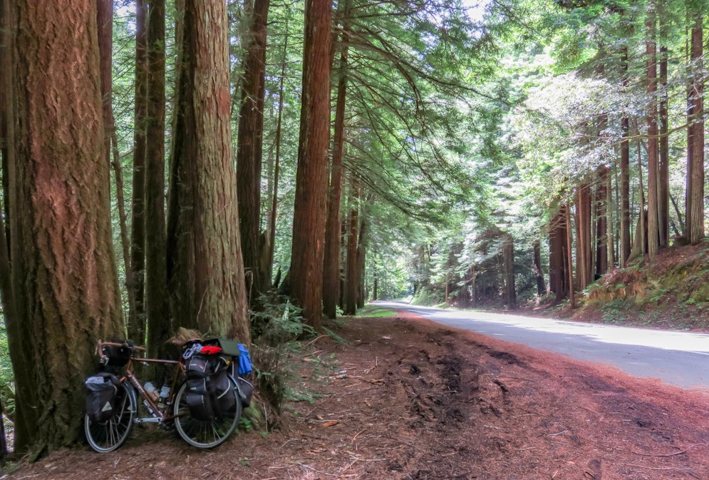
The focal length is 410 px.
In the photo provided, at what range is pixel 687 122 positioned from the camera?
1370cm

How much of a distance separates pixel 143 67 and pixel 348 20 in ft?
18.6

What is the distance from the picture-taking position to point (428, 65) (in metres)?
10.2

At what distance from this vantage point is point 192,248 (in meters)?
4.33

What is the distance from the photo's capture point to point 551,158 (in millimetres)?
16396

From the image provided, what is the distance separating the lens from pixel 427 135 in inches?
438

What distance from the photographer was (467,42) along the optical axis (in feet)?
30.3

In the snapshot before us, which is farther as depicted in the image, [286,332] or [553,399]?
[286,332]

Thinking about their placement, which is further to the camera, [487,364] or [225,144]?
[487,364]

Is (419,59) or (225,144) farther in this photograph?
(419,59)

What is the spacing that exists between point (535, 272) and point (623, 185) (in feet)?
50.7

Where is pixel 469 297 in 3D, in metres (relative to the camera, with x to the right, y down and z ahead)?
(11.58, 5.76, 41.12)

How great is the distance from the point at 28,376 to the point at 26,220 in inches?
66.8

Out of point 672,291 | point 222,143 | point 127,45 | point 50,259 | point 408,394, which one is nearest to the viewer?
point 50,259

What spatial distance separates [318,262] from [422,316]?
1231cm

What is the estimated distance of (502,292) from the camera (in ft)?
113

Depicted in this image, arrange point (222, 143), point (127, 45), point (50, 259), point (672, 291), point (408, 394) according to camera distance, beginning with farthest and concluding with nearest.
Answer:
point (672, 291)
point (127, 45)
point (408, 394)
point (222, 143)
point (50, 259)

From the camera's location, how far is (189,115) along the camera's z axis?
14.4 ft

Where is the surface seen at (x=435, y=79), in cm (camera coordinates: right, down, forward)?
(186, -368, 934)

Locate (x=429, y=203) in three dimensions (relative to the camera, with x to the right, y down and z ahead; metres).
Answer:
(2.47, -1.20, 13.44)

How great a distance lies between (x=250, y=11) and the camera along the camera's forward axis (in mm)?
7814

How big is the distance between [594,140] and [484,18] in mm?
9400

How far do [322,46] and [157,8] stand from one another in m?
3.50
